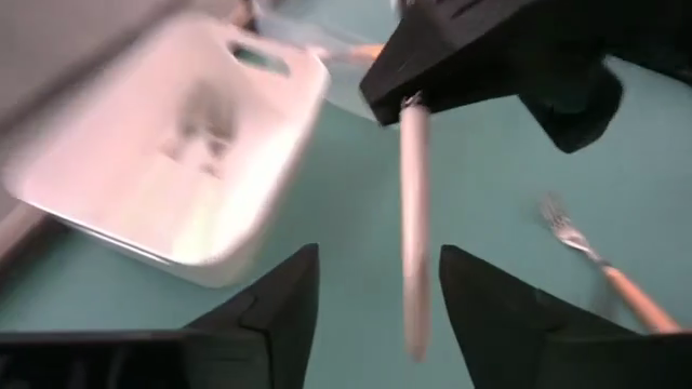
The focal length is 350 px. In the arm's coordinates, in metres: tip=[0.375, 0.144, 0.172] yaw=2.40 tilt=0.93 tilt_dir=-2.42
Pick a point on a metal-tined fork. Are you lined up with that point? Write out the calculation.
Metal-tined fork: at (652, 314)
Spot straight below the gripper: (331, 348)
Error right in the picture ≈ 0.273 m
Error up in the picture ≈ 0.032 m
Picture right, in the arm's axes = (cos(yaw), sin(yaw)) = (cos(2.40), sin(2.40)) = (-0.737, 0.675)
Picture up, in the arm's axes = (-sin(yaw), cos(yaw)) = (-0.675, -0.737)
Move = error right × picture right + error up × picture up = 0.273 × (-0.737, 0.675) + 0.032 × (-0.675, -0.737) = (-0.223, 0.161) m
Target = tip + move = (0.375, 0.144) + (-0.223, 0.161) = (0.152, 0.305) m
Distance to move = √((-0.223)² + 0.161²) = 0.275 m
Lined up (within 0.02 m)? 0.275 ≥ 0.02, so no
